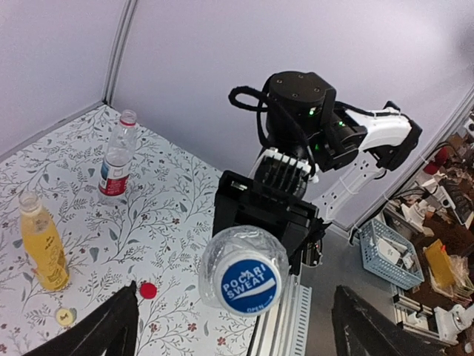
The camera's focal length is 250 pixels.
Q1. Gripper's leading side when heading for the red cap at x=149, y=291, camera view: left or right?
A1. Left.

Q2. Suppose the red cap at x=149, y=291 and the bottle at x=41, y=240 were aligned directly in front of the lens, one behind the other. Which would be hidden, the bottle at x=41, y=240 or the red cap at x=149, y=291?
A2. The red cap.

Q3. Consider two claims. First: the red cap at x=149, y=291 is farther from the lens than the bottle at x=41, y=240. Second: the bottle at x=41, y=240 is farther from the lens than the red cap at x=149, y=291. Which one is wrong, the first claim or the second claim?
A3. The second claim.

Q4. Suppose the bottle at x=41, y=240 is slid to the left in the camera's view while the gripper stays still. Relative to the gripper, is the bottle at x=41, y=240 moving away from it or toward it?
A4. Away from it.

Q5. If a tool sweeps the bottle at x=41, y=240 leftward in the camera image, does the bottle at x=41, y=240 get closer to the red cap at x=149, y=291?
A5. No.

